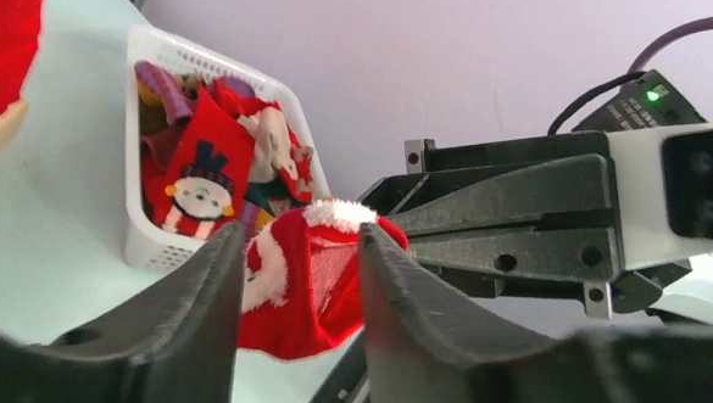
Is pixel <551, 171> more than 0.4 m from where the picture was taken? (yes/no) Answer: no
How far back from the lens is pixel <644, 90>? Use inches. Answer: 11.0 in
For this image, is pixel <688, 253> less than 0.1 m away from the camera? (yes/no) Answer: no
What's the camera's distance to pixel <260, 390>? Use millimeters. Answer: 553 mm
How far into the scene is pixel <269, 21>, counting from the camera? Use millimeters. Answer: 836 mm
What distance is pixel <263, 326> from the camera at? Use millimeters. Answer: 171 mm
